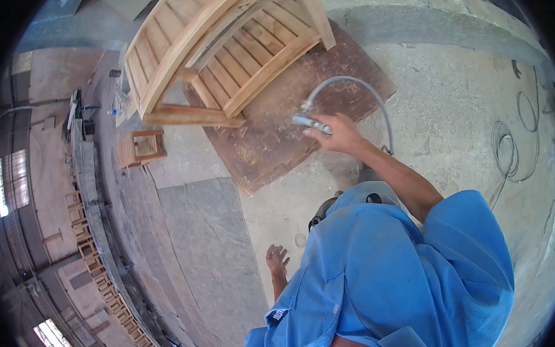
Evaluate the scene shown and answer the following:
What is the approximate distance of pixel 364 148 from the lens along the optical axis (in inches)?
14.84

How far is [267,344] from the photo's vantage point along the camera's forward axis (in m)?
0.20

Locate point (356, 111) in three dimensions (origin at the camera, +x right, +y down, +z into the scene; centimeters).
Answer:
(26.0, -20.8, 58.6)

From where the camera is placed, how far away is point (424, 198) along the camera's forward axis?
295mm

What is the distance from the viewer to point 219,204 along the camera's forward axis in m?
1.70

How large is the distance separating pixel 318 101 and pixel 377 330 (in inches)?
25.62

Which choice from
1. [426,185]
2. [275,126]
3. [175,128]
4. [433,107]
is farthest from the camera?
[175,128]

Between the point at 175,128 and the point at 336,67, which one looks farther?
the point at 175,128

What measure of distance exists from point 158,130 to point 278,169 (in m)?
1.77

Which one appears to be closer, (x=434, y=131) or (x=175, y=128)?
(x=434, y=131)

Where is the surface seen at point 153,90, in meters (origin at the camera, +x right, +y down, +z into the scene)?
(-0.258, -0.180, 0.323)

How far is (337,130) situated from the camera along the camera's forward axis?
0.38 meters

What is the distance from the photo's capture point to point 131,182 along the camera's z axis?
7.956ft

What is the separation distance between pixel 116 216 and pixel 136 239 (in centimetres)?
87.8

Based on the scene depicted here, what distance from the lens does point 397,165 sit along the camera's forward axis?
0.34 metres

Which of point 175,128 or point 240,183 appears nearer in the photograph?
point 240,183

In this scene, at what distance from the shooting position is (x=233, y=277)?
1794 mm

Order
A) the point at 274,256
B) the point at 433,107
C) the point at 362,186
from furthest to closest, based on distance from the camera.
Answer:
the point at 433,107 > the point at 274,256 > the point at 362,186

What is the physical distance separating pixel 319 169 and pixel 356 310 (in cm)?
118.9

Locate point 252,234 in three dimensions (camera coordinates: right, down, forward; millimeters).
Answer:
(-214, 521, 1612)

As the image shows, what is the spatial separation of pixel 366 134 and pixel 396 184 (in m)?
0.93

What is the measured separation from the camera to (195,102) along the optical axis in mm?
843

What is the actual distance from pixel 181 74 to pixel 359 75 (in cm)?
65.6
